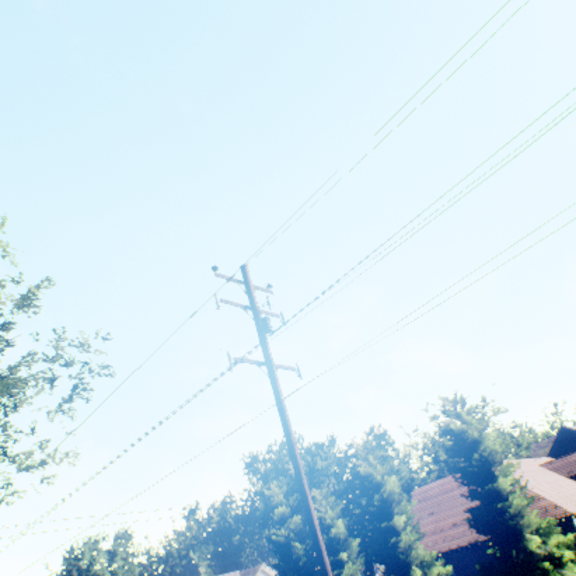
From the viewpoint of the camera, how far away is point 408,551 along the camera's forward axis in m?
23.2

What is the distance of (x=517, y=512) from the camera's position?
19.7m

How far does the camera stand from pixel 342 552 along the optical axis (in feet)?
83.3

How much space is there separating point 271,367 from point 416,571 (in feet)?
60.5

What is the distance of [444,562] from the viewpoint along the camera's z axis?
23822 millimetres

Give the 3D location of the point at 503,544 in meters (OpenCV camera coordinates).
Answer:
(10.35, 12.40, 19.72)

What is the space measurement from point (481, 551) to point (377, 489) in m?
6.35

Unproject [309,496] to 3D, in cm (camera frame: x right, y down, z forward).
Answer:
(46, 454, 905)

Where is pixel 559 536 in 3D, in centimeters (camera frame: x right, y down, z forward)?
(1247, 1147, 1886)

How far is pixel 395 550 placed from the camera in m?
23.5

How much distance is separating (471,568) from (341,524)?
7.70 metres

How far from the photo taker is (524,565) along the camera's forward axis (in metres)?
19.5

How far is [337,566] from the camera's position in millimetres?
25503

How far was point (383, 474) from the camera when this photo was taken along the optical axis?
25.4 metres

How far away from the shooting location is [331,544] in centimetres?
2588

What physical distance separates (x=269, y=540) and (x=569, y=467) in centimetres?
2214
